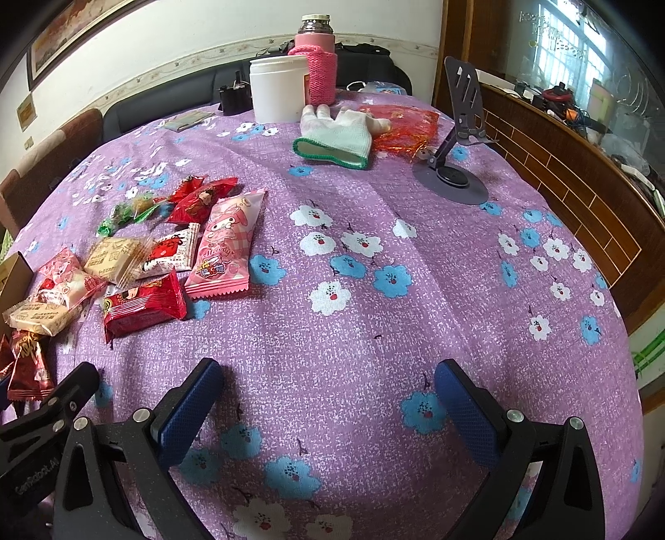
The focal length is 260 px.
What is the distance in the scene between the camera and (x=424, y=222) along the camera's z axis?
0.574 feet

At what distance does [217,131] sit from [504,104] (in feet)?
3.264

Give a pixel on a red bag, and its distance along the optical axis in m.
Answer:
(405, 125), 0.259 m

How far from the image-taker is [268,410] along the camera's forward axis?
0.101m

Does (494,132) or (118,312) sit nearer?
(118,312)

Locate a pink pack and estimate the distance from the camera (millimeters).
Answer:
[227,245], 135 millimeters

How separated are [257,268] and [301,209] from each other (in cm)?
4.9

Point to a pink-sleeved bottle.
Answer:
(316,62)

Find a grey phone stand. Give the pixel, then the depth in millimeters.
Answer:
(453, 175), 217 millimeters

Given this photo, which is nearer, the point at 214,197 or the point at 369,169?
the point at 214,197

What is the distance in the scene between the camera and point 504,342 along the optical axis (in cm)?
11.2

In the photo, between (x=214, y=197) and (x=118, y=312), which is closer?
(x=118, y=312)

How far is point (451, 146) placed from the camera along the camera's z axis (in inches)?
7.96

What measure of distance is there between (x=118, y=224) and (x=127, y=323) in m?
0.138

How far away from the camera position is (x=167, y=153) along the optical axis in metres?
0.268

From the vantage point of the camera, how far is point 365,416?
0.099 m

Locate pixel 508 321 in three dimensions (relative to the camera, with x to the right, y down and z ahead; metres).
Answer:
(0.108, 0.021, 0.125)

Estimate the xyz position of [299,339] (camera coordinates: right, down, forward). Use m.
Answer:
(-0.014, 0.025, 0.121)

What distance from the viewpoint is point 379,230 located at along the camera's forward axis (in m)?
0.168

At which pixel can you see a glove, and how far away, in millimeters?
(337, 135), 222 millimeters

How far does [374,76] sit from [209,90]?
0.881m

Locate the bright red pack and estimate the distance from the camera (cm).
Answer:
[144, 303], 11.5 cm

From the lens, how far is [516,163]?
643mm
